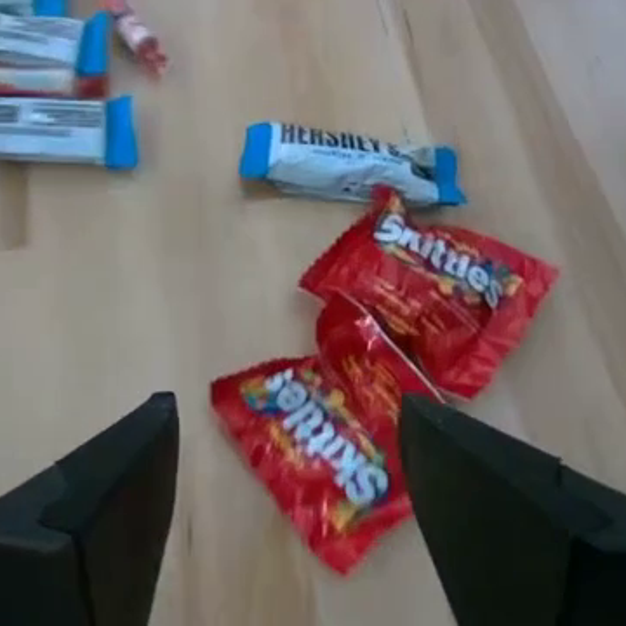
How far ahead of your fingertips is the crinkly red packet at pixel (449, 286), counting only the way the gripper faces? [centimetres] 10.8
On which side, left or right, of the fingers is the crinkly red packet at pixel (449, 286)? right
